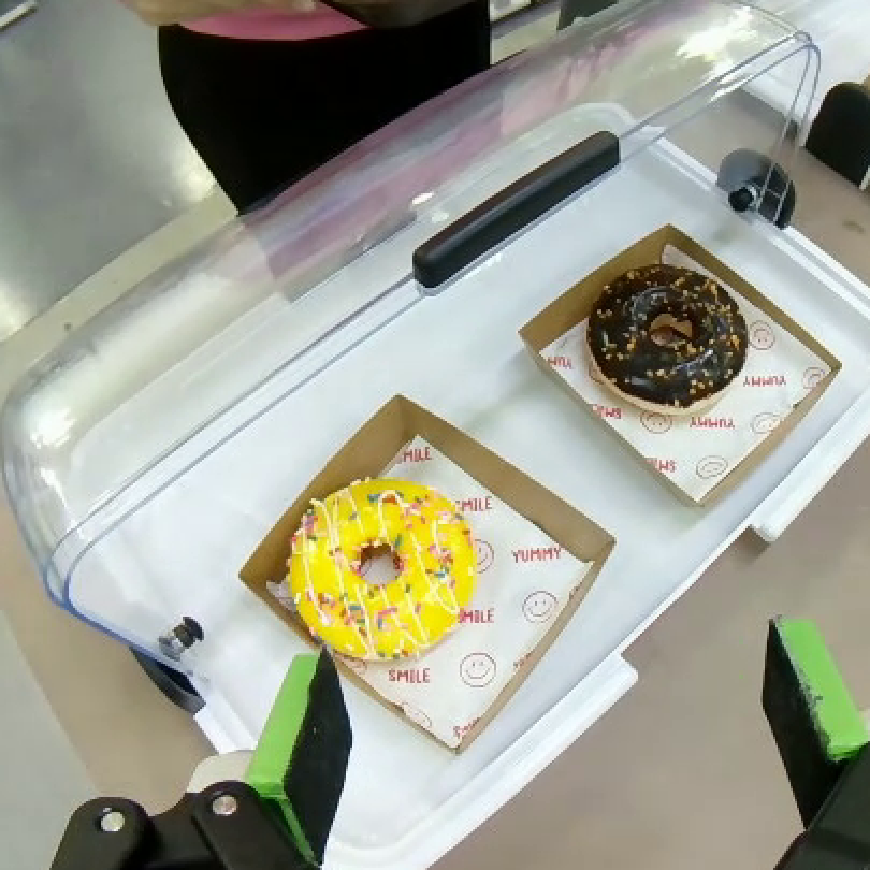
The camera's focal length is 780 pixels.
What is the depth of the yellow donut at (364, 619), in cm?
38.6
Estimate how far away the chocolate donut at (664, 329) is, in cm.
45.2
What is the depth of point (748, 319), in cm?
46.1
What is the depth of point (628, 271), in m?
0.465
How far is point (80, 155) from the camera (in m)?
1.842
